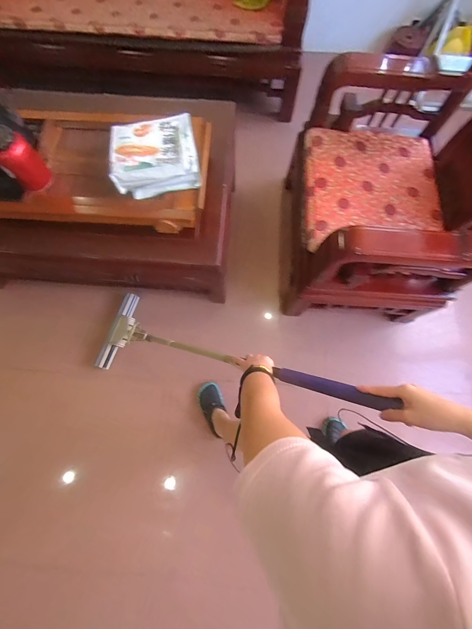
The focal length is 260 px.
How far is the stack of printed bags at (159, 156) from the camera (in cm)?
89.5
